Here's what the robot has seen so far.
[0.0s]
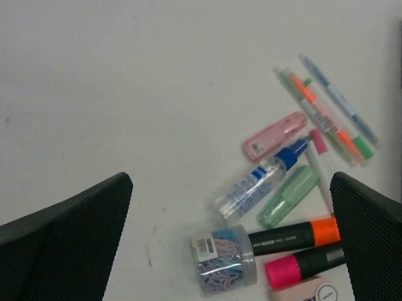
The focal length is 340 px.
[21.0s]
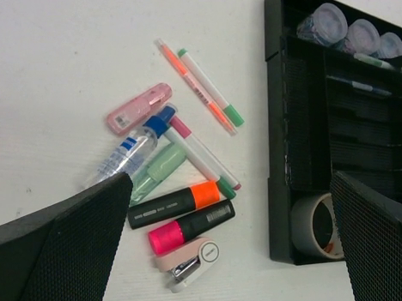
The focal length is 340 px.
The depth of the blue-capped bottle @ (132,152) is 34.6 centimetres.
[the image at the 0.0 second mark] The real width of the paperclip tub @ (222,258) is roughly 5.3 centimetres.
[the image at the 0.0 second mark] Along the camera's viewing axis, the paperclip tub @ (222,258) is 30.3 centimetres out.
